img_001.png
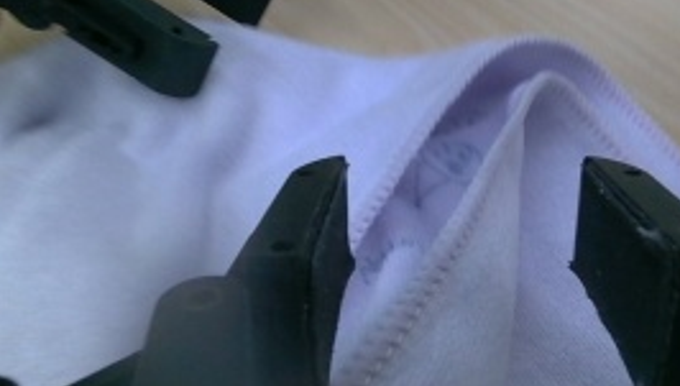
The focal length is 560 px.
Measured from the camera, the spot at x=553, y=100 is 0.158 metres away.
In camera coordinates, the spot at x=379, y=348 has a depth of 0.105 metres.
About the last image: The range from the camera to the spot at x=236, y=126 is 0.211 metres.
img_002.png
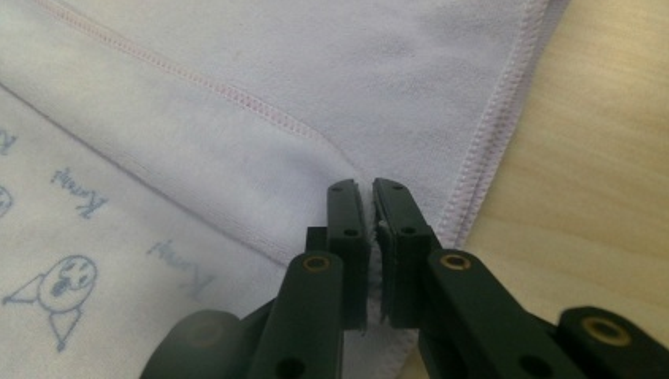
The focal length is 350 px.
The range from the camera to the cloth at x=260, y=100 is 0.145 metres.
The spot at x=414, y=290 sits 0.076 metres from the camera.
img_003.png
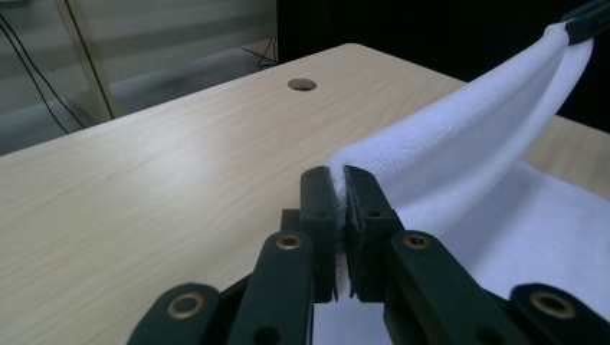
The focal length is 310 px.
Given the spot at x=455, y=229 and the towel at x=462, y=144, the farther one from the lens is the spot at x=455, y=229.
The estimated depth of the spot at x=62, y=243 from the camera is 0.272 metres.
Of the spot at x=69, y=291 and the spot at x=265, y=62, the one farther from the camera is the spot at x=265, y=62.
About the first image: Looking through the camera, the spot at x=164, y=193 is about 0.197 metres away.
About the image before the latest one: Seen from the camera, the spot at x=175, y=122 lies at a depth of 0.143 metres.
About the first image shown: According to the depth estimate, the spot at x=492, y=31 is 0.204 metres from the camera.
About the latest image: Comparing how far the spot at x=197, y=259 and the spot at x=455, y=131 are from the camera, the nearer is the spot at x=455, y=131.
